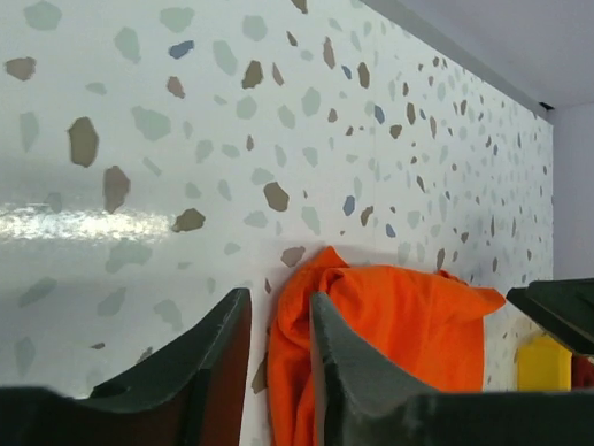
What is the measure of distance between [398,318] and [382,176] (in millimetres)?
110

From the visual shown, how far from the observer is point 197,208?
226mm

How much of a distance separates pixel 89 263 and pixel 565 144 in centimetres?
78.4

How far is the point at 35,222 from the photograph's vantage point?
173mm

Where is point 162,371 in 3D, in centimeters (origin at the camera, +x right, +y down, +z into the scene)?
(-2.4, 2.7, 8.1)

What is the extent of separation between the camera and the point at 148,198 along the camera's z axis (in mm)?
207

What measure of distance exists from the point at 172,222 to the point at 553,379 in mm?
525

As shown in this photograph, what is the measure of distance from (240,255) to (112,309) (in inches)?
2.92

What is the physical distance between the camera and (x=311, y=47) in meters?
0.290

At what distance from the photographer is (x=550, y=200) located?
0.696 m

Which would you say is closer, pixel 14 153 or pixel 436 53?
pixel 14 153

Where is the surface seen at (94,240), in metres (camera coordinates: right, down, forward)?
(-0.085, 0.008, 0.189)

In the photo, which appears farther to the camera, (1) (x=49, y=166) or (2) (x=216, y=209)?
(2) (x=216, y=209)

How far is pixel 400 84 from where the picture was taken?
14.53 inches

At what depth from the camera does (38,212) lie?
17.4cm

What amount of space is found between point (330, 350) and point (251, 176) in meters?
0.172

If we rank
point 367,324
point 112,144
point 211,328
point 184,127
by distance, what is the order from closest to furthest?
point 211,328, point 112,144, point 184,127, point 367,324

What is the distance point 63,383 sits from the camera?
0.589 feet

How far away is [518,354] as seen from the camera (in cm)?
57.7

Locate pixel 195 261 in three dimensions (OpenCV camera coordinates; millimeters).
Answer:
(-51, 19, 225)

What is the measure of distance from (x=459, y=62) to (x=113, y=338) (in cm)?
42.0

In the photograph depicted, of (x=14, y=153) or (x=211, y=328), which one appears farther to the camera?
(x=14, y=153)

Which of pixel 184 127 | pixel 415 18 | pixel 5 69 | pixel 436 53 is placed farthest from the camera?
pixel 436 53
